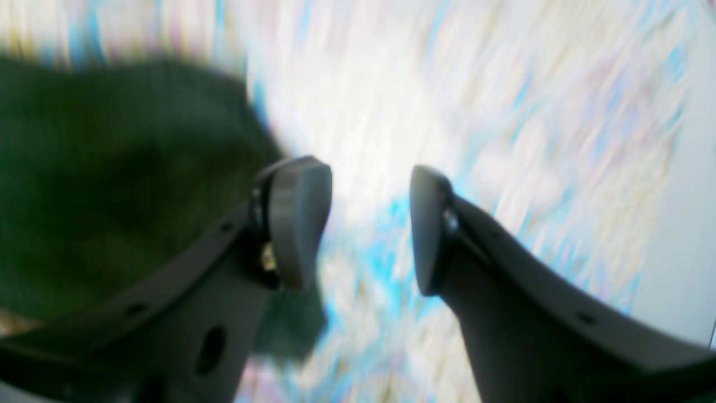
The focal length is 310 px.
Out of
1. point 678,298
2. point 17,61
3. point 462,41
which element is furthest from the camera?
point 678,298

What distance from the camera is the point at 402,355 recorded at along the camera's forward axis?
0.233m

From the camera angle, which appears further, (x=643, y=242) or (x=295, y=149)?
(x=643, y=242)

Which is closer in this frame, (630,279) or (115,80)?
(115,80)

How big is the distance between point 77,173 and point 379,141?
18.5 cm

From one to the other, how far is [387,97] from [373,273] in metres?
0.126

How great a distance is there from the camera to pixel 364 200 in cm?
21.8

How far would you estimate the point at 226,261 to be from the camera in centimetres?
7.4

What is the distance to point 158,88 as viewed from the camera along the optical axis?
0.182m

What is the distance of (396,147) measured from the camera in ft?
0.721

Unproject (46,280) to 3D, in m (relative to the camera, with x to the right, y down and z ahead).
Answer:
(-0.183, 0.046, 0.177)

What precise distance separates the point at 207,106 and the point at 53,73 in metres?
0.082

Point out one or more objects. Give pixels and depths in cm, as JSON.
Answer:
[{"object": "T-shirt", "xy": [112, 167], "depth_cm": 18.0}]

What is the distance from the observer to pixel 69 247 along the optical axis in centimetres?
17.9

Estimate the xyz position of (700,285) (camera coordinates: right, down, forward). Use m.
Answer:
(0.348, 0.085, 0.305)

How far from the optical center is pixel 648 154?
10.84 inches

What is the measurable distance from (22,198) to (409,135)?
23.8cm

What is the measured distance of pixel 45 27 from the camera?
16.6 cm
